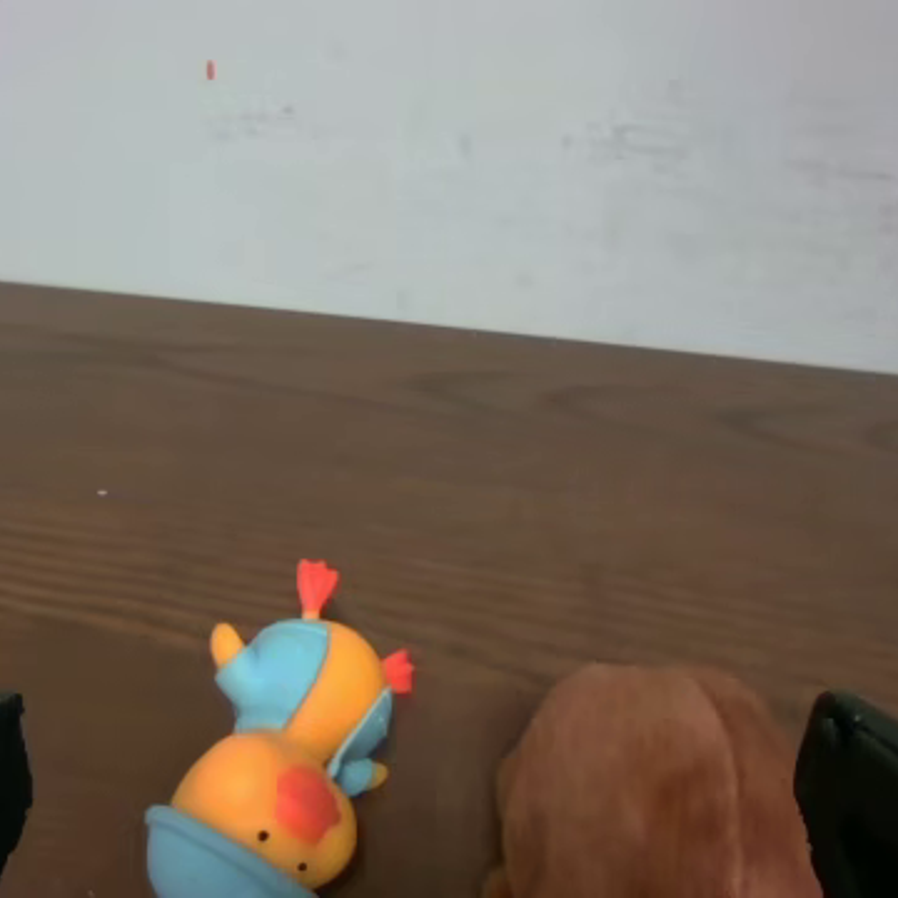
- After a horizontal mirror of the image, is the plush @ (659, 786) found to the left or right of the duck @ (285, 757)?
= left
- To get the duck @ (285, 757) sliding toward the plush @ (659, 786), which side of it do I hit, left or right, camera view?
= left
